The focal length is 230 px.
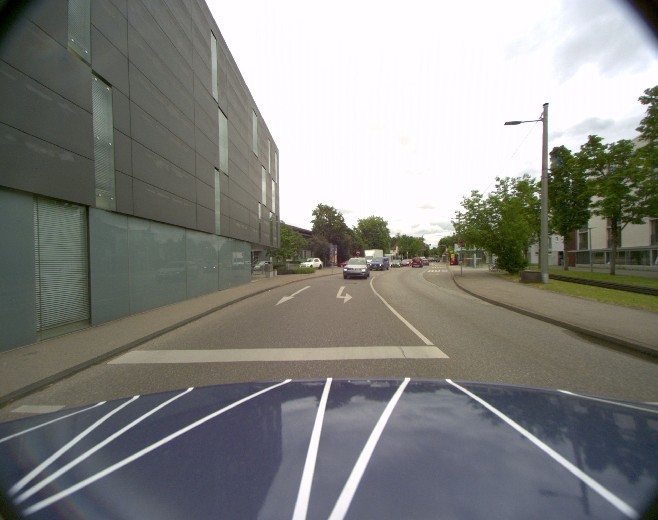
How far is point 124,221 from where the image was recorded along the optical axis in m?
6.33

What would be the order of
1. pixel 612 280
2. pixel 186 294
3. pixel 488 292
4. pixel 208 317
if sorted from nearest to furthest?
1. pixel 208 317
2. pixel 186 294
3. pixel 488 292
4. pixel 612 280

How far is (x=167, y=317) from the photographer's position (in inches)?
267

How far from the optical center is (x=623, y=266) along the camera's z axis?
2374 cm

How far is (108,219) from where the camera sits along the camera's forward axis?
5869 millimetres

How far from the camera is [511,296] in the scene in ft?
30.8

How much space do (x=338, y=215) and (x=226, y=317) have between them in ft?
142

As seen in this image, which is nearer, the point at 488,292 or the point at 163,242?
the point at 163,242

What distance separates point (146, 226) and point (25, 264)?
3.04 metres

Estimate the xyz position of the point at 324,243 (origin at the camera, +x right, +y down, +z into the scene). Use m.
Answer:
(-1.06, -3.49, 41.74)

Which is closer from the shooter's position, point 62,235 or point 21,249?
point 21,249

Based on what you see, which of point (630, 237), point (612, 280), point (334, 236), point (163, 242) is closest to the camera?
point (163, 242)

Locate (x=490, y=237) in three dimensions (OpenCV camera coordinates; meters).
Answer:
(11.08, -1.77, 15.99)

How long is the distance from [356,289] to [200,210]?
26.9 feet

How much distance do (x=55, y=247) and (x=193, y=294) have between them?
487 centimetres

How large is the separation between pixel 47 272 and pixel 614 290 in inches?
854

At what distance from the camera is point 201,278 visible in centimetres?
991

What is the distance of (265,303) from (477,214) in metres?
16.4

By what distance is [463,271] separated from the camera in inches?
916

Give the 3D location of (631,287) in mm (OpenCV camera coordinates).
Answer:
(16480, 1333, 12629)

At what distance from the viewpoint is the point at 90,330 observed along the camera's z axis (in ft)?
17.8

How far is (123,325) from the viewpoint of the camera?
6030 millimetres

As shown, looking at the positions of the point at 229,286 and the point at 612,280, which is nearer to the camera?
the point at 229,286
